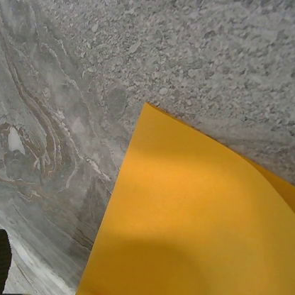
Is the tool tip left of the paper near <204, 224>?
Yes

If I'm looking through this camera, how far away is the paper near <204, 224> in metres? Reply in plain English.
Maybe 0.097 m.

